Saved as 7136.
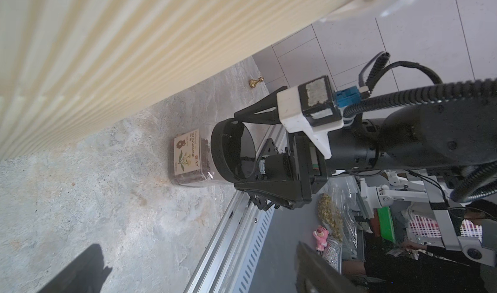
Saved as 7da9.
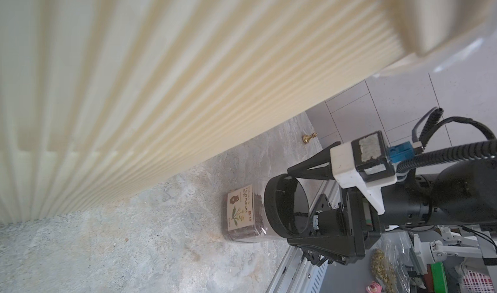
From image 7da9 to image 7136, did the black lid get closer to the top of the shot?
yes

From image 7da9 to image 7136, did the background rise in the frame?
yes

